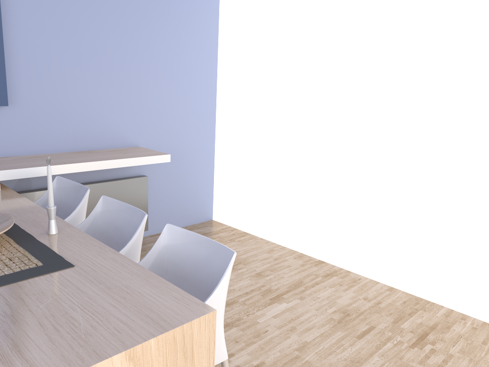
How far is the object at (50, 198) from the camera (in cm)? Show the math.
Endpoints: (48, 156), (52, 234)
Physical size ≈ 34.1 cm
Size in the image = sqrt((52 - 48)^2 + (234 - 156)^2) = 78 px
Focal length ≈ 420 px
Distance = focal length * physical size / size in the image = 420 * 34.1 / 78 = 183.6 cm
